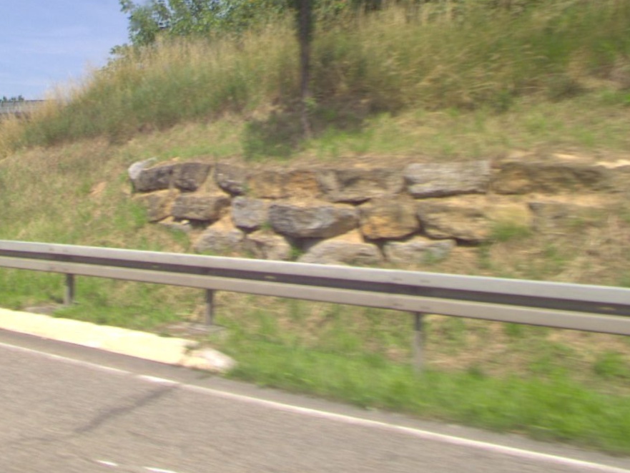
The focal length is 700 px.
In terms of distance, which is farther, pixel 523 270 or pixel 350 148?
pixel 350 148

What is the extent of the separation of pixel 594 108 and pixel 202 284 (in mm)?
5305

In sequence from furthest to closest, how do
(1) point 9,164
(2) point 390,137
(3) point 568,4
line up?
1. (1) point 9,164
2. (3) point 568,4
3. (2) point 390,137

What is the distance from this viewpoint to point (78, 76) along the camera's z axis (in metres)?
17.4

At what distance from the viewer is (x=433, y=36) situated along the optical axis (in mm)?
10745

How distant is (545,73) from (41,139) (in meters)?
11.3

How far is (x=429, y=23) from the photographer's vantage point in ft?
37.7

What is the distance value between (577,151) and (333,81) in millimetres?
4376

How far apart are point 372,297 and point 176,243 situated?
4.66m

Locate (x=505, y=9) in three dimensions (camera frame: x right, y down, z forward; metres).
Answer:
(2.76, -3.19, 10.46)

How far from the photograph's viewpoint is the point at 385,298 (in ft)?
18.8

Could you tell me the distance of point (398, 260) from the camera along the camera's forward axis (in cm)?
797

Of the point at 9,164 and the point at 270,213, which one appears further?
the point at 9,164

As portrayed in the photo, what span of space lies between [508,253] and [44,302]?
5.03 metres

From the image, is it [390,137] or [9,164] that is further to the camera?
[9,164]

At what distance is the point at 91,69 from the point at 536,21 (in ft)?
37.3

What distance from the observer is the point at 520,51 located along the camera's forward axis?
32.1 feet

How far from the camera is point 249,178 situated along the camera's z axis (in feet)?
29.9

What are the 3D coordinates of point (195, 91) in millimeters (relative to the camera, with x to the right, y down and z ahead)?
(-2253, -2609, 12917)

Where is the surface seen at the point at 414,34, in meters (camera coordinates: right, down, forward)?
(1.51, -2.99, 10.91)

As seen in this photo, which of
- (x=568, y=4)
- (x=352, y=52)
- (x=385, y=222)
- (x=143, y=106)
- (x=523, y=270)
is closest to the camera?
(x=523, y=270)

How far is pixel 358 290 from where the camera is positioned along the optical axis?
5.92 metres

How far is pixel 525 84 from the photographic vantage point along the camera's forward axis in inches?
374
